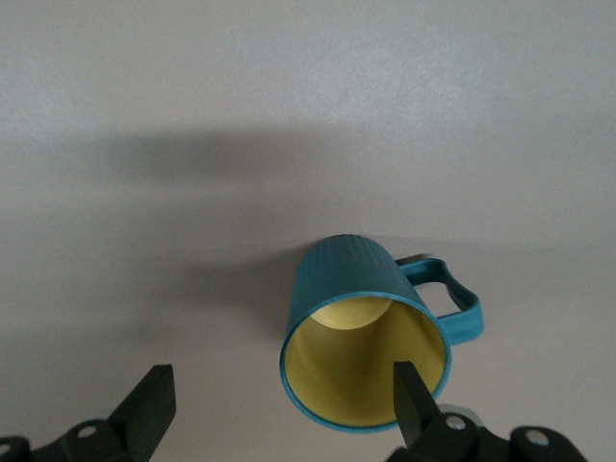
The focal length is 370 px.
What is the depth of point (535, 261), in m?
0.260
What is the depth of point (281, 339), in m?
0.280
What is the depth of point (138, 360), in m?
0.285
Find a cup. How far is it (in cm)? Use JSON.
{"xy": [360, 318], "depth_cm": 26.9}
